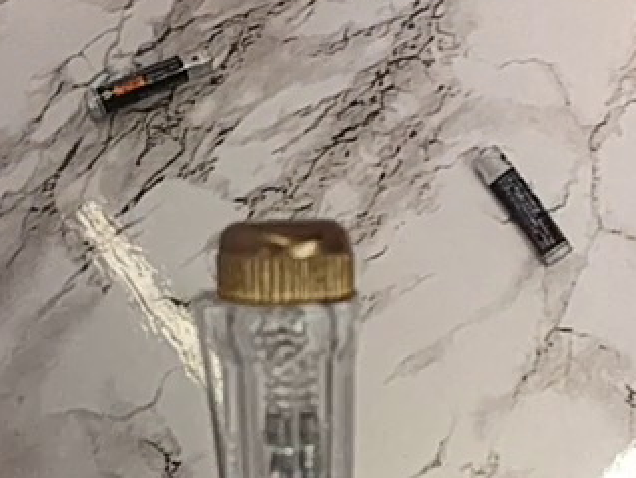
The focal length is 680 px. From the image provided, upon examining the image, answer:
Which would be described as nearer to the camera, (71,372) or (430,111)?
(71,372)

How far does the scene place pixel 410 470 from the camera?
186mm

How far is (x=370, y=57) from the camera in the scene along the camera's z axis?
0.753 feet

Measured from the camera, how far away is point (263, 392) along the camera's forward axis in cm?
5.8

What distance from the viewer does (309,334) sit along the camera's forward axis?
0.188 feet

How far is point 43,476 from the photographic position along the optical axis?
174mm

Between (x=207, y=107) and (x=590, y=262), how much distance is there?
13.6 cm

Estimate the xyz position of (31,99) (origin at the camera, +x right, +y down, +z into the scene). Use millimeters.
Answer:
(-96, -49, 212)

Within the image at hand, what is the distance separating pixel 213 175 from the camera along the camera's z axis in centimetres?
20.9

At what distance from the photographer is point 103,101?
0.204m

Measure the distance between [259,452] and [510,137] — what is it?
0.189 m

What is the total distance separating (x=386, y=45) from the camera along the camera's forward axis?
0.762 ft

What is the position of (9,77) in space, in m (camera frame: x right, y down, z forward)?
(-0.105, -0.058, 0.214)

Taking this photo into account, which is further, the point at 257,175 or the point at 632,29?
the point at 632,29

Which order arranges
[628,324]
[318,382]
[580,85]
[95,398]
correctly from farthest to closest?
1. [580,85]
2. [628,324]
3. [95,398]
4. [318,382]

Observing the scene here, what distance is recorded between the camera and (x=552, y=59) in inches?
9.43

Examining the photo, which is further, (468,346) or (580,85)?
(580,85)

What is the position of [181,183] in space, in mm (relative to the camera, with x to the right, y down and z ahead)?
(-42, -17, 207)

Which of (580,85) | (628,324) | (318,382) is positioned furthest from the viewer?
(580,85)

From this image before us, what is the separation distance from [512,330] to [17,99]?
179 mm

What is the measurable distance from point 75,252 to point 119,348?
33 millimetres

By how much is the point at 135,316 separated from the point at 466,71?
14.0 cm
